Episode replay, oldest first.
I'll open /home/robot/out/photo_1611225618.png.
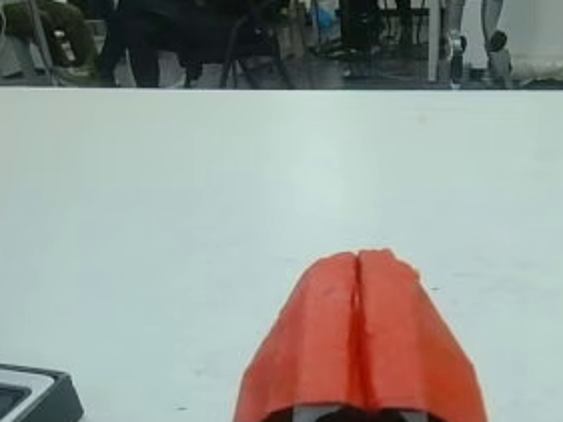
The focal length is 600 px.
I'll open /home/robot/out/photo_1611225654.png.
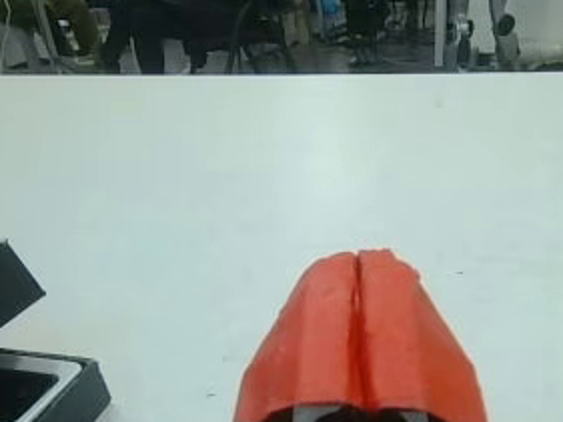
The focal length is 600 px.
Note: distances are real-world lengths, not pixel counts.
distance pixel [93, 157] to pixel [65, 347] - 303 mm
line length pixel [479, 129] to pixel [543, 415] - 355 mm
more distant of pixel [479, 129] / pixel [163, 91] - Pixel [163, 91]
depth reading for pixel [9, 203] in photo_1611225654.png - 472 mm
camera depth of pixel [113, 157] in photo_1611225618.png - 585 mm
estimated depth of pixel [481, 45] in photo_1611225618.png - 2998 mm
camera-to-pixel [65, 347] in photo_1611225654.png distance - 277 mm
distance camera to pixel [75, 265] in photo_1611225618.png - 373 mm
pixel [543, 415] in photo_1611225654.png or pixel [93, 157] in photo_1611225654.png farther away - Pixel [93, 157] in photo_1611225654.png
